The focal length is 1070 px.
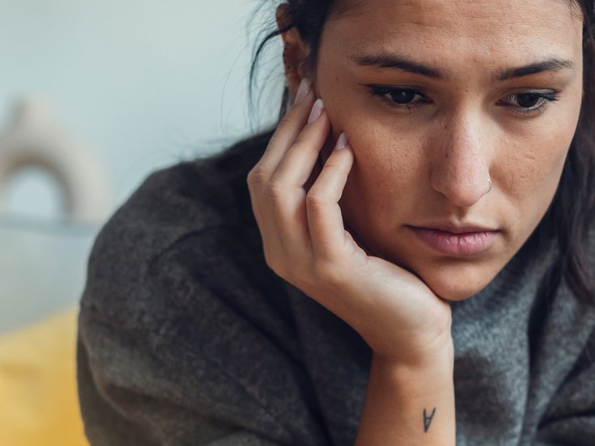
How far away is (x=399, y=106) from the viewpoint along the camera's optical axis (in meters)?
0.65

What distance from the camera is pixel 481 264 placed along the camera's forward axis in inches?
27.5

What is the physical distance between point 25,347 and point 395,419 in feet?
2.08

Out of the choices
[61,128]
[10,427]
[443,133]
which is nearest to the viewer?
[443,133]

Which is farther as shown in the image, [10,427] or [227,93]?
[227,93]

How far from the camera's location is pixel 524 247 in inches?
32.8

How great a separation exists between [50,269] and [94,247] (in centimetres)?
63

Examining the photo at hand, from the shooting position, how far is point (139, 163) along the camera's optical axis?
1974 mm

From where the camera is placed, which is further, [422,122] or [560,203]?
[560,203]

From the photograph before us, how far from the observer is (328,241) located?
691 millimetres

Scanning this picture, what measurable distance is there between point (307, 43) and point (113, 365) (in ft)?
0.92

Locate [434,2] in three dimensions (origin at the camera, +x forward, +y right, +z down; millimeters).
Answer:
(612, 78, -126)

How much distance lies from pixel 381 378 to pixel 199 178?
23cm

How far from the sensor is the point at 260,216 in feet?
2.36

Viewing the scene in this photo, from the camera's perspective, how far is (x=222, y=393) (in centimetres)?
80

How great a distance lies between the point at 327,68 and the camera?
680mm

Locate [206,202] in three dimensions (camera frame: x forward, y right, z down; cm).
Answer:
(85, -7, -2)

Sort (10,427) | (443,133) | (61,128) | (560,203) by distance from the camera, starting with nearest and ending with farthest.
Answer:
(443,133)
(560,203)
(10,427)
(61,128)

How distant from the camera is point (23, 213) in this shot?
2.09m

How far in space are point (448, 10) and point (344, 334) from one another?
314 millimetres

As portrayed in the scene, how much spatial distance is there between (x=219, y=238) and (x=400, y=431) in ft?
0.70

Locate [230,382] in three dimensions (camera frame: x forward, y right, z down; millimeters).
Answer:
(802, -49, 119)

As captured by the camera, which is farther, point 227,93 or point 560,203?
point 227,93
